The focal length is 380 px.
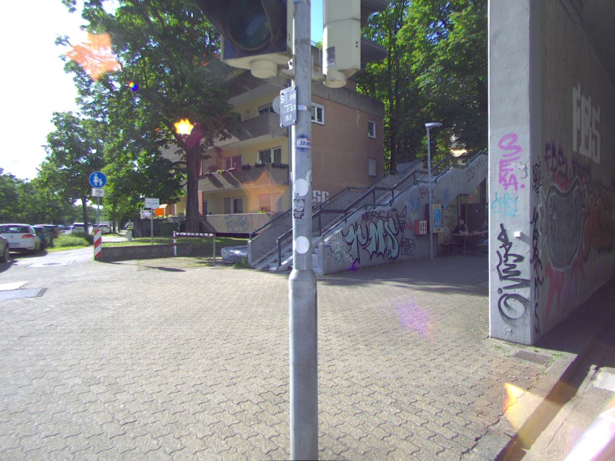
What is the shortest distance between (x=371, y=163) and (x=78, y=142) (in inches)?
928

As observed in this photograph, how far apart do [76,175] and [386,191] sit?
24779 millimetres

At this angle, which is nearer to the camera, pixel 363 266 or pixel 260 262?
pixel 363 266

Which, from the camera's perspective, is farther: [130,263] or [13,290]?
[130,263]

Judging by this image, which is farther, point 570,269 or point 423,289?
point 423,289

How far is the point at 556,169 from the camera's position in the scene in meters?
5.39

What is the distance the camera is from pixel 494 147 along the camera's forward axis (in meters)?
4.87

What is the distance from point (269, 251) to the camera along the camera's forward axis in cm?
1263

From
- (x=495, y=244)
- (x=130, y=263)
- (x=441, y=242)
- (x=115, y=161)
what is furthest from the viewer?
(x=115, y=161)

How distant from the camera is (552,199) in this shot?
5.15m

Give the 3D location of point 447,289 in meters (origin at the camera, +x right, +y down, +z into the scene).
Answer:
(2.83, 1.15, 7.75)

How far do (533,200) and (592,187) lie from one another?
389 cm

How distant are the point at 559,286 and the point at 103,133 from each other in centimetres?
1972

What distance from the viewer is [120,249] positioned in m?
14.9

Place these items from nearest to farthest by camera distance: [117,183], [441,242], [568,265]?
[568,265] → [441,242] → [117,183]

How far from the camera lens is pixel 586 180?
22.8 feet

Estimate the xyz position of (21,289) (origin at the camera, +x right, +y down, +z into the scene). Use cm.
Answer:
(-631, 125, 841)

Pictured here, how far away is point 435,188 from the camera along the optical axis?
1417 cm

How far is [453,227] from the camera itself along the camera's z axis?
50.8ft

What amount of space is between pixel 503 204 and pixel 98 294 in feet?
24.5

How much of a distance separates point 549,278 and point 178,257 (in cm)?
1315

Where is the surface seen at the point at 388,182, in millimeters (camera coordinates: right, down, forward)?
(3740, -2120, 17561)

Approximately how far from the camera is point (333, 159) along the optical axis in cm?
2491
